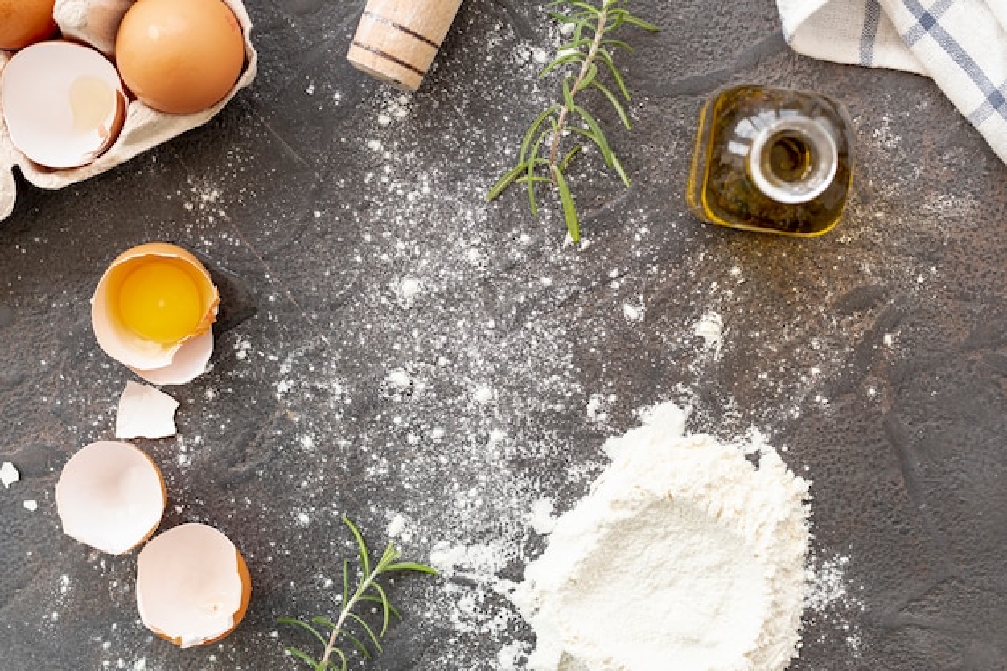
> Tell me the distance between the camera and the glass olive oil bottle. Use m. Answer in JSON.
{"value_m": 0.564}
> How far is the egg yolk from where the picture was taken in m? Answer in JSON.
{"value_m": 0.594}
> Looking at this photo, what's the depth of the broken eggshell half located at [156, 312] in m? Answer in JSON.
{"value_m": 0.594}
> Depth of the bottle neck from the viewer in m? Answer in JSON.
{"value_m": 0.565}
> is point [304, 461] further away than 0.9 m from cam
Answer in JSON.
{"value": false}
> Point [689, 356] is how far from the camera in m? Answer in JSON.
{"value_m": 0.605}
